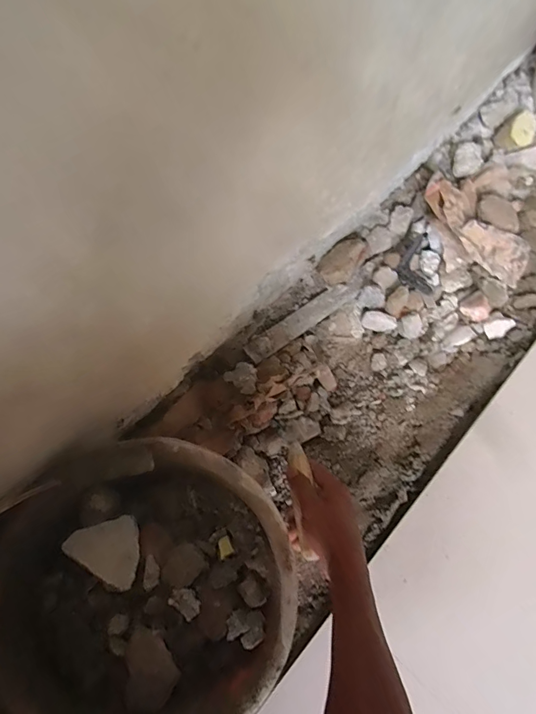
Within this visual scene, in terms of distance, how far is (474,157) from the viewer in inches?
28.68

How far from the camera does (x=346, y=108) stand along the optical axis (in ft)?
1.244

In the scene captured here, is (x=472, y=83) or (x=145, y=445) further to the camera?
(x=472, y=83)

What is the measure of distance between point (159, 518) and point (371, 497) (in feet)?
0.963

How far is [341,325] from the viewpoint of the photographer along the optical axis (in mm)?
655

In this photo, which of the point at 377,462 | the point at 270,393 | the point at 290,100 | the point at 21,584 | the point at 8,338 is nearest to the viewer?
the point at 8,338

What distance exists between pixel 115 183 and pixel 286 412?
0.398 m

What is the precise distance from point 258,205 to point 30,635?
45.4 cm

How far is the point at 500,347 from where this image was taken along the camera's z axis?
0.658m

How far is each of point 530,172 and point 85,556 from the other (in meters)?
0.920

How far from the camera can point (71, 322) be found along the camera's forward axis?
28.7 centimetres

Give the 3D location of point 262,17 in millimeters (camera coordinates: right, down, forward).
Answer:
(-3, -188, 228)

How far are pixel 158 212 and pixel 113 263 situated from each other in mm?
46

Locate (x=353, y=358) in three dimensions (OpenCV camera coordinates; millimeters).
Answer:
(136, 3, 656)

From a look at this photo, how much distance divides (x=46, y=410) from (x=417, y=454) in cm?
49.0

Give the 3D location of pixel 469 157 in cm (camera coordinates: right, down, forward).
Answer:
(35.6, -35.4, 73.2)

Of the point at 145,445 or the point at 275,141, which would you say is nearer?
the point at 275,141

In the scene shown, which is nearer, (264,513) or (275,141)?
(275,141)

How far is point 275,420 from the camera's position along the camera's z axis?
22.90 inches

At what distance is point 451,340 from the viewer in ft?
2.180

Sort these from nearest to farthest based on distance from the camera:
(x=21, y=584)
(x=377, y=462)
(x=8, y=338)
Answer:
1. (x=8, y=338)
2. (x=21, y=584)
3. (x=377, y=462)

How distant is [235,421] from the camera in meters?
0.528

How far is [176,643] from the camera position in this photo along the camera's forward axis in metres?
0.394
